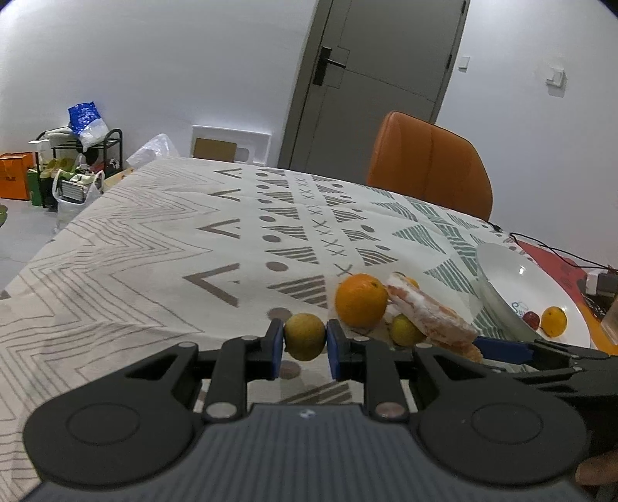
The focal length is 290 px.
1. Let me know the depth of the spot at pixel (207, 273).
Depth: 21.8 cm.
2. depth from camera for the spot at pixel (514, 384)
5.7 cm, roughly.
3. Need to know how much deeper the spot at pixel (160, 117) is than the spot at pixel (424, 394).
Around 130.2 cm, I think.
4. Distance between the spot at pixel (322, 41) and the spot at pixel (282, 338) please
Approximately 165.8 cm.
5. How much distance separates the camera from the spot at pixel (282, 338)?
Estimated at 13.1 cm.
